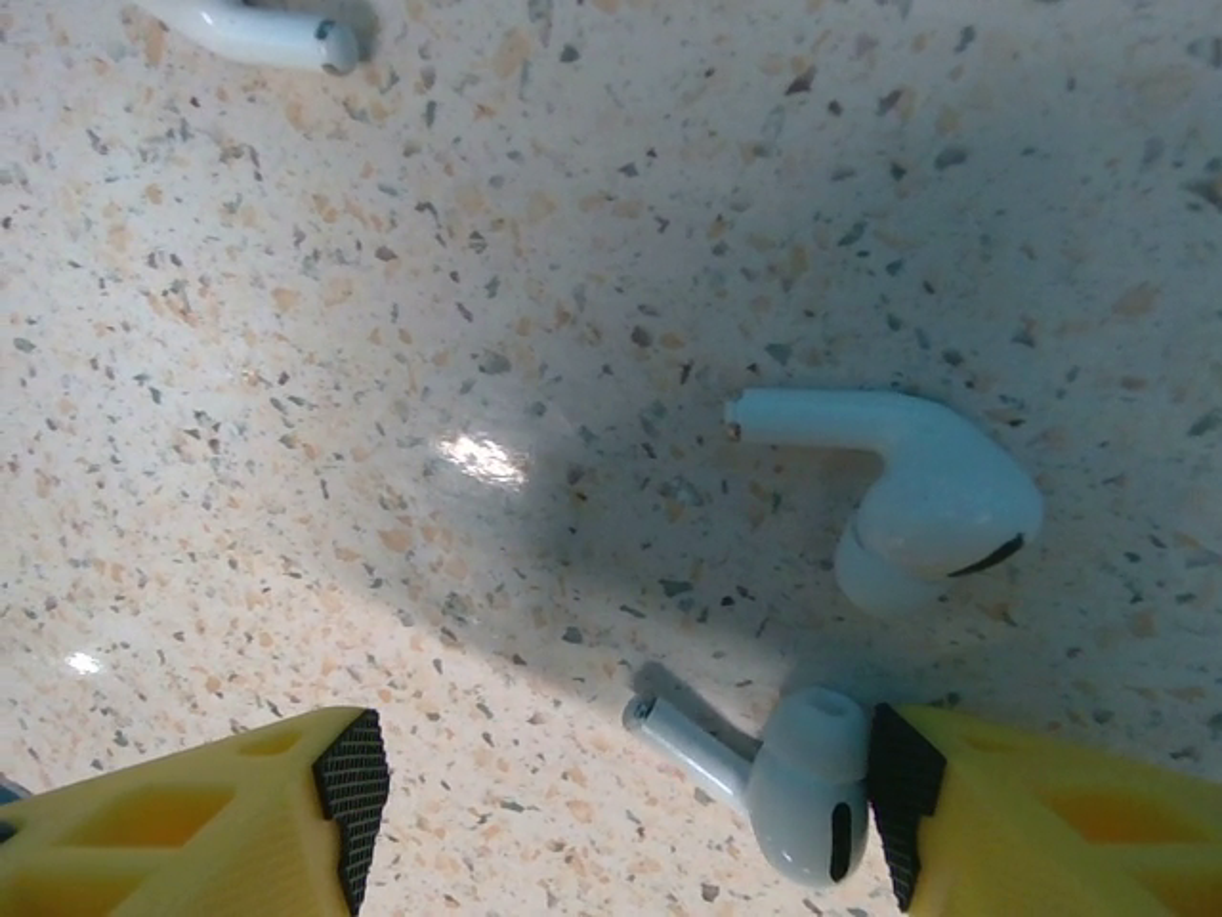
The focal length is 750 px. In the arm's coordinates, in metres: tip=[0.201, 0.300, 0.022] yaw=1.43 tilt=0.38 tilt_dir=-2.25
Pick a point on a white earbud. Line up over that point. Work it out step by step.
White earbud: at (243, 33)
Going straight down, the gripper lands at: (651, 695)
Gap right in the image ≈ -0.049 m
Gap up in the image ≈ 0.085 m
Image right, in the arm's axes = (cos(yaw), sin(yaw)) = (cos(1.43), sin(1.43)) = (0.140, 0.990)
Image up, in the arm's axes = (-sin(yaw), cos(yaw)) = (-0.990, 0.140)
Move = gap right × image right + gap up × image up = -0.049 × (0.140, 0.990) + 0.085 × (-0.990, 0.140) = (-0.091, -0.037) m
New position = tip + move = (0.201, 0.300) + (-0.091, -0.037) = (0.110, 0.263) m
Length of the move = √((-0.091)² + (-0.037)²) = 0.098 m
Already lined up (within 0.02 m)? 0.098 ≥ 0.02, so no
